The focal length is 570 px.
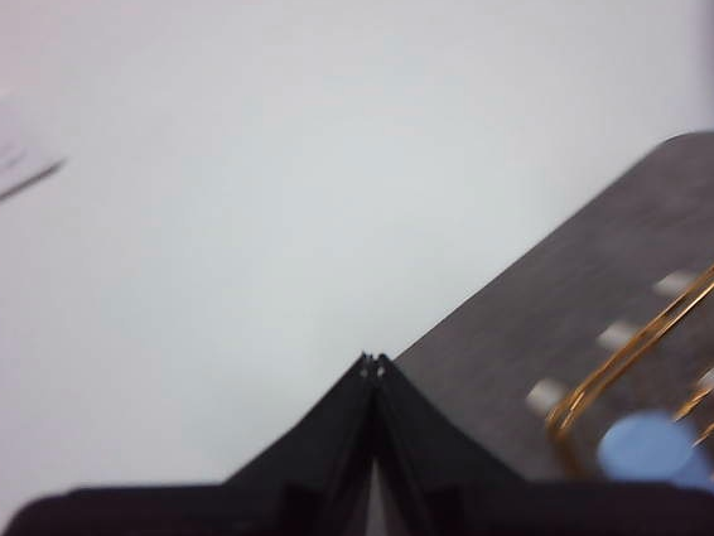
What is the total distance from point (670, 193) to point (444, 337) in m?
0.428

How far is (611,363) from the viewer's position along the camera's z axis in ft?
1.367

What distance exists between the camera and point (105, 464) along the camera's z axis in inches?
28.27

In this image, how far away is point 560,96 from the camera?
3.111 ft

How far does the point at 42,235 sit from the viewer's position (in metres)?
0.669

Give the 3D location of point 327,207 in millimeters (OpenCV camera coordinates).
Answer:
(-41, -85, 798)

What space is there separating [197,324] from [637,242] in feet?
2.058

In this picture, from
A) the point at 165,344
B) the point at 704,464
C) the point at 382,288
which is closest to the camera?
the point at 704,464

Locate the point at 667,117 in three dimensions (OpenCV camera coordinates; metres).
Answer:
(0.583, -0.282, 1.060)

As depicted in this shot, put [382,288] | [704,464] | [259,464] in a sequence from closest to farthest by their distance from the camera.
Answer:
[259,464], [704,464], [382,288]

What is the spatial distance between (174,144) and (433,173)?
371mm

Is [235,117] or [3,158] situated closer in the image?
[3,158]

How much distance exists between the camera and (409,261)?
86.2cm

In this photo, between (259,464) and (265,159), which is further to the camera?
(265,159)

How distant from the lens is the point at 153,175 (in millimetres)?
709

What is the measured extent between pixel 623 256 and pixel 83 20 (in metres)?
0.760

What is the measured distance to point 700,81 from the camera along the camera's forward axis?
1.084 meters

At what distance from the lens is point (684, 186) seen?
35.07 inches

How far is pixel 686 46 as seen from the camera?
3.472 ft

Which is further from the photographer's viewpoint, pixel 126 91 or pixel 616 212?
pixel 616 212

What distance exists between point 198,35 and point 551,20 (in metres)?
0.562

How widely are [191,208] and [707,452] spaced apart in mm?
613

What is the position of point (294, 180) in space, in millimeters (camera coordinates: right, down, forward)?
(-84, -118, 776)
